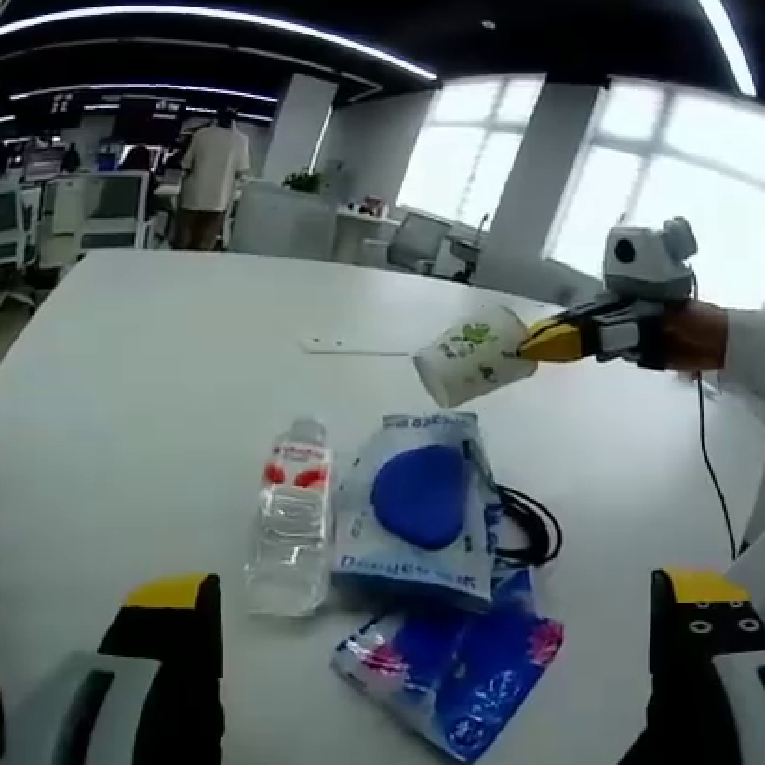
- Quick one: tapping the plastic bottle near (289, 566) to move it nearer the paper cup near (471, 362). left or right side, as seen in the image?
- Left
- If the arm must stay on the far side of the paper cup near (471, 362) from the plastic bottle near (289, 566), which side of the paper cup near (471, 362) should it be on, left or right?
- Right
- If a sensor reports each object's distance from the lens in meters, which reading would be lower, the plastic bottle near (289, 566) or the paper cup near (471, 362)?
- The plastic bottle
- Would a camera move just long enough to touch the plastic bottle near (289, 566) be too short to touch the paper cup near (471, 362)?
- Yes
